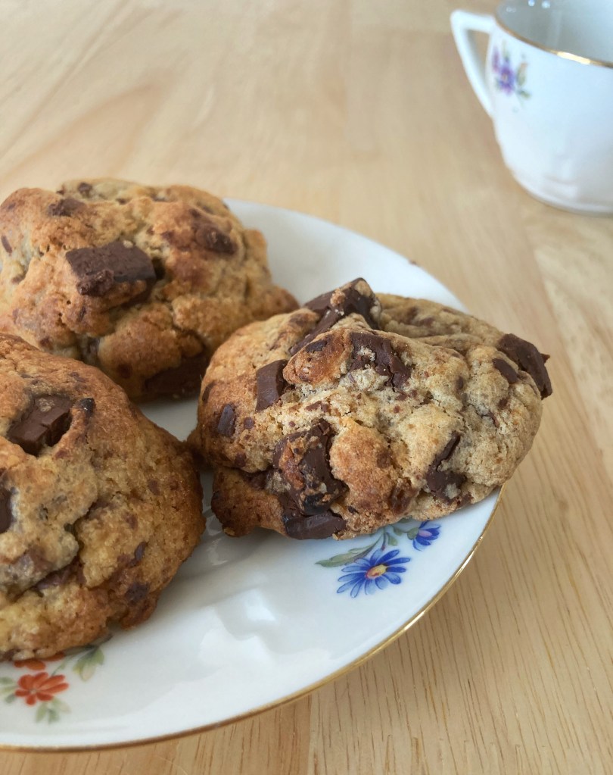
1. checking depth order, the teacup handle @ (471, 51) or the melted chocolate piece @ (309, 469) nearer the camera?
the melted chocolate piece
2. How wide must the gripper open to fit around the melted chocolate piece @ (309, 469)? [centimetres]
approximately 1.1 centimetres
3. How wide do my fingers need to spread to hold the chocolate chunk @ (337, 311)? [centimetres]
approximately 1.3 centimetres
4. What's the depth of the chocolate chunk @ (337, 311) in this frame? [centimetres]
approximately 24.1 centimetres
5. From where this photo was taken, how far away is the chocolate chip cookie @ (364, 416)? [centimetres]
approximately 22.1 centimetres
